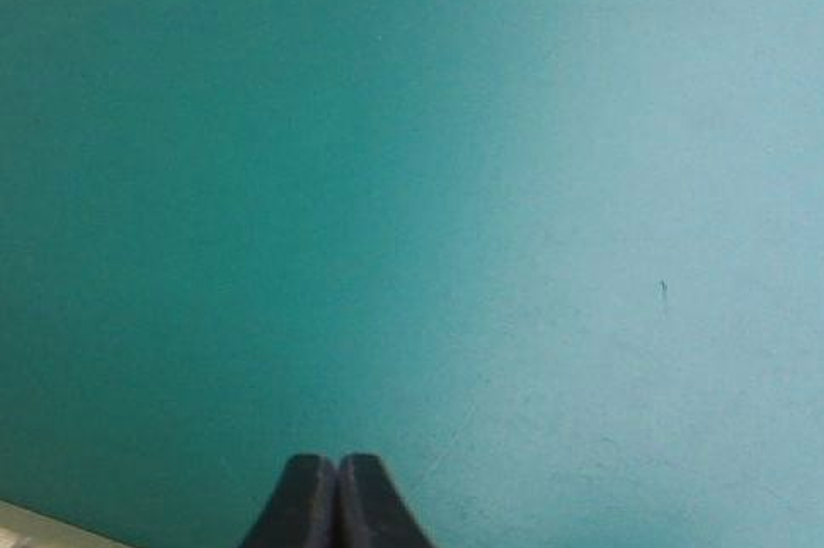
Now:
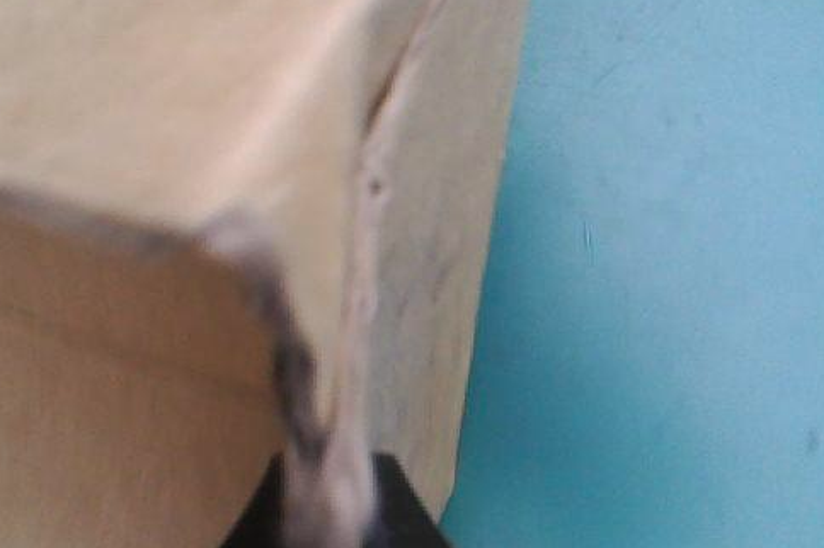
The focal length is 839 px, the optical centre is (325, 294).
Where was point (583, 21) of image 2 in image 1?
[400, 442]
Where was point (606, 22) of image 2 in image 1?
[415, 442]
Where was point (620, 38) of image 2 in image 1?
[425, 453]
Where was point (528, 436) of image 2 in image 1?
out of view
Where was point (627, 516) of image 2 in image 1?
out of view
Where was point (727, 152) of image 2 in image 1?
[502, 533]
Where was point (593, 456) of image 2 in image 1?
out of view
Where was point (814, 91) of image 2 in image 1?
[551, 487]
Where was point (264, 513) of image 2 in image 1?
on the gripper
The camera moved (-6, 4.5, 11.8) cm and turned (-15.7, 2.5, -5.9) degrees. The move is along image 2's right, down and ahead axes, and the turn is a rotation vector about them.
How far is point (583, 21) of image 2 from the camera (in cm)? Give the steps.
Match in image 1: (400, 442)
Lens distortion: small
Corrected for the turn = (400, 442) rotated by (15.7, -2.5, 5.9) degrees = (359, 216)
Disparity in x = 359 - 583 = -224 px
Pixels from centre = 359 - 325 = 34 px
Depth = (focal length · move right - pixels from centre · move ahead) / disparity = (839 · (-6) - 34 · 11.8) / (-224) = (-5034 - 401.2) / (-224) = -5435.2 / (-224) = 24.3 cm
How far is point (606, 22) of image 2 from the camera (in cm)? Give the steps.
Match in image 1: (415, 442)
Lens distortion: small
Corrected for the turn = (415, 442) rotated by (15.7, -2.5, 5.9) degrees = (373, 217)
Disparity in x = 373 - 606 = -233 px
Pixels from centre = 373 - 325 = 48 px
Depth = (focal length · move right - pixels from centre · move ahead) / disparity = (839 · (-6) - 48 · 11.8) / (-233) = (-5034 - 566.4) / (-233) = -5600.4 / (-233) = 24.0 cm
